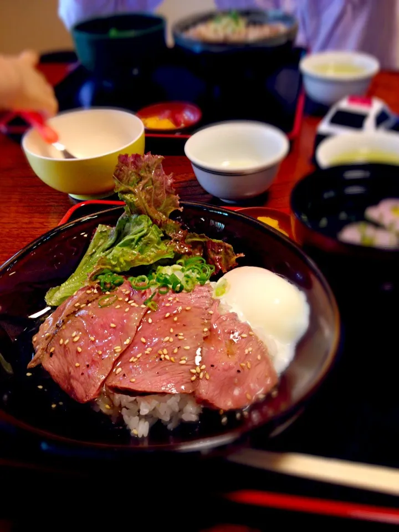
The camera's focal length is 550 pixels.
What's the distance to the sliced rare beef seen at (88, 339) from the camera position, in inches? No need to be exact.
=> 15 inches
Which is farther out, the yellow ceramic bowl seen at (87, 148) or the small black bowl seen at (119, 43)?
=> The small black bowl
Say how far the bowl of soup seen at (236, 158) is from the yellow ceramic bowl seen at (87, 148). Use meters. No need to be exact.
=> 0.12 meters
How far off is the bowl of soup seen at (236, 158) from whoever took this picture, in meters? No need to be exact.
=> 0.46 meters
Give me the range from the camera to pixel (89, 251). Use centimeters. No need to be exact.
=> 41 centimeters
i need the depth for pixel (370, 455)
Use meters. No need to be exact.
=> 0.32 meters
